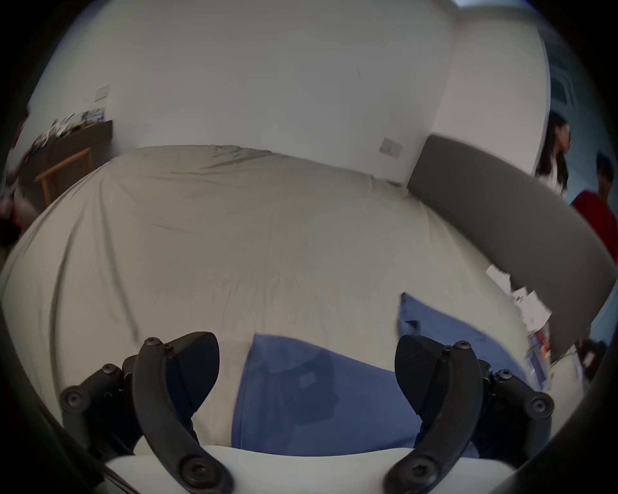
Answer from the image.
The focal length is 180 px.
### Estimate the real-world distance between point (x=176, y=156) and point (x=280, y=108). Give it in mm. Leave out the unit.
622

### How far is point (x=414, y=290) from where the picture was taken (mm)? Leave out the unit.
327

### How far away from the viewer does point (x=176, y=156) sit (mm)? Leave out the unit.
640

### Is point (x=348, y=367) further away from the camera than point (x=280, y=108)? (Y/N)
N

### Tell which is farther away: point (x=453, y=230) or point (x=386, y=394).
point (x=453, y=230)

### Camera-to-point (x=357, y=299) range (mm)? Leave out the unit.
277

